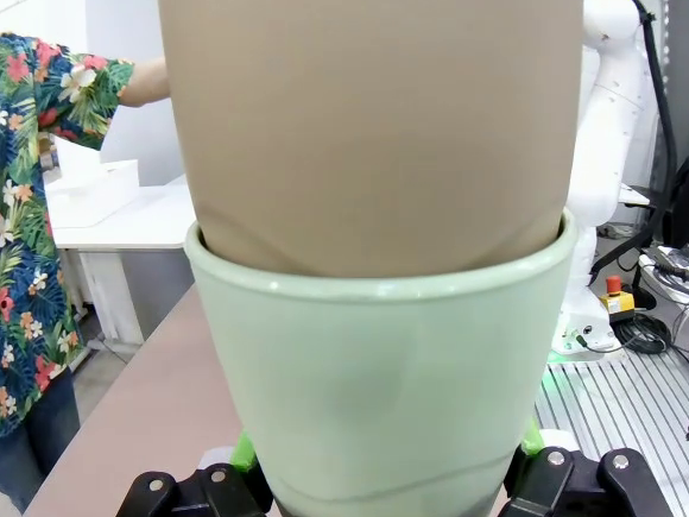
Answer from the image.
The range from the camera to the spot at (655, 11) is 279 centimetres.
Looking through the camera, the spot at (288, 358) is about 7 centimetres away.
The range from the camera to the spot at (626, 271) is 253 centimetres.
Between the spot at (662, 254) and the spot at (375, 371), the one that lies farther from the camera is the spot at (662, 254).
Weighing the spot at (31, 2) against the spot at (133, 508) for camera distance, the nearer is the spot at (133, 508).
